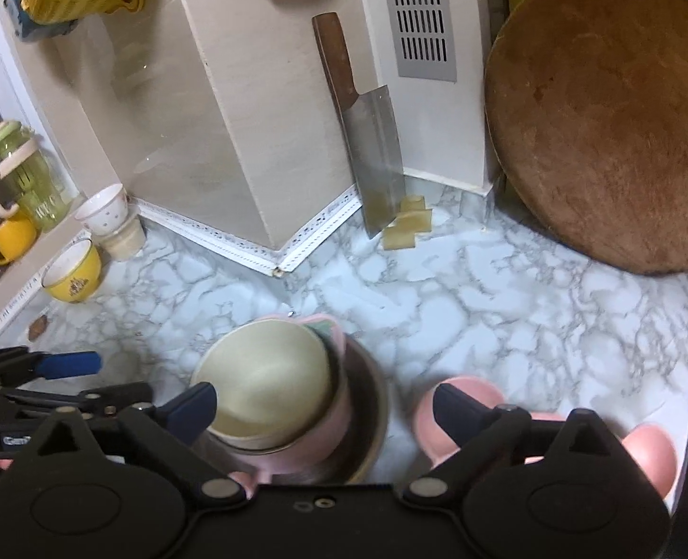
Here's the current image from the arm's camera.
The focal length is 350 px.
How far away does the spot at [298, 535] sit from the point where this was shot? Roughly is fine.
4 centimetres
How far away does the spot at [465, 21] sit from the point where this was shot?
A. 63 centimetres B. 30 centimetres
B
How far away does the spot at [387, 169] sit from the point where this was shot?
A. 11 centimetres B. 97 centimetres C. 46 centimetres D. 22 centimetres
C
